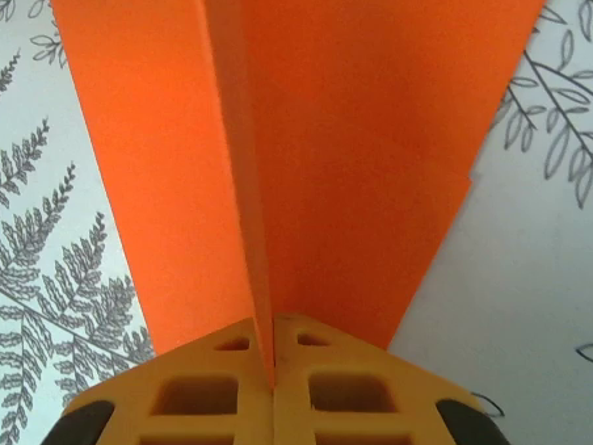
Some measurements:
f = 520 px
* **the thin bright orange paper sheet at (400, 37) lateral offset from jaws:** right 2.1 centimeters
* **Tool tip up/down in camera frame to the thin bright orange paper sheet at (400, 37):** up
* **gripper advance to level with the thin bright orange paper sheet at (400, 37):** 1.8 centimeters
